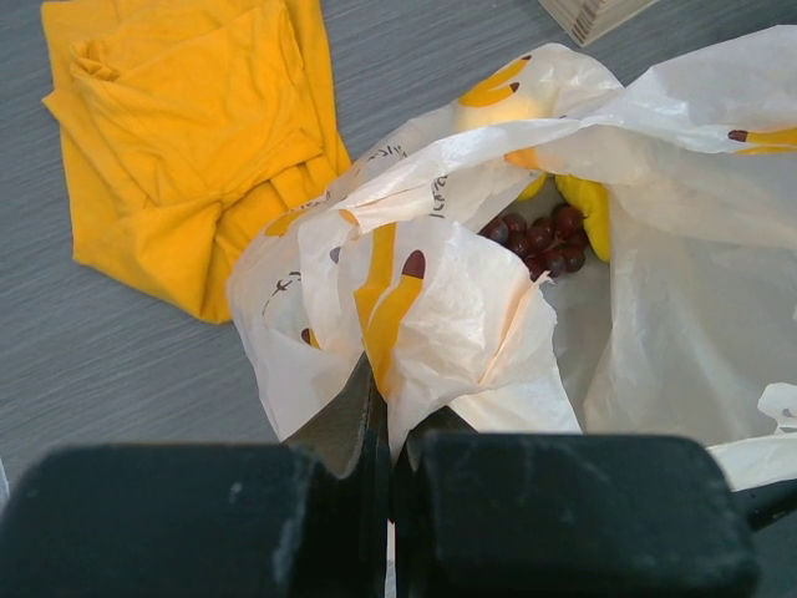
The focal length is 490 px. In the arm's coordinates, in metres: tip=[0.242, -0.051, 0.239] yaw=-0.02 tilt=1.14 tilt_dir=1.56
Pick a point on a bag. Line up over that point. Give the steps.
Bag: pixel (726, 302)
Going straight down, the gripper lands at: (388, 361)
Offset right in the picture ≈ 0.187 m
Offset up in the picture ≈ 0.048 m
Picture right, in the arm's axes = (cos(yaw), sin(yaw)) = (cos(-0.02), sin(-0.02)) = (1.000, -0.020)
Picture up, in the arm's axes = (-sin(yaw), cos(yaw)) = (0.020, 1.000)
Move = offset right × picture right + offset up × picture up = 0.187 × (1.000, -0.020) + 0.048 × (0.020, 1.000) = (0.188, 0.044) m
Target = tip + move = (0.242, -0.051) + (0.188, 0.044) = (0.430, -0.007) m
Length of the move = √(0.188² + 0.044²) = 0.193 m
Lined up to begin with (within 0.02 m)? 0.193 ≥ 0.02, so no
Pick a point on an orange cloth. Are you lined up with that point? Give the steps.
Orange cloth: pixel (192, 106)
Going straight down, the gripper lands at: (388, 361)
Offset right in the picture ≈ -0.174 m
Offset up in the picture ≈ 0.246 m
Picture right, in the arm's axes = (cos(yaw), sin(yaw)) = (cos(-0.02), sin(-0.02)) = (1.000, -0.020)
Picture up, in the arm's axes = (-sin(yaw), cos(yaw)) = (0.020, 1.000)
Move = offset right × picture right + offset up × picture up = -0.174 × (1.000, -0.020) + 0.246 × (0.020, 1.000) = (-0.169, 0.249) m
Target = tip + move = (0.242, -0.051) + (-0.169, 0.249) = (0.073, 0.198) m
Length of the move = √((-0.169)² + 0.249²) = 0.301 m
Lined up (within 0.02 m)? 0.301 ≥ 0.02, so no
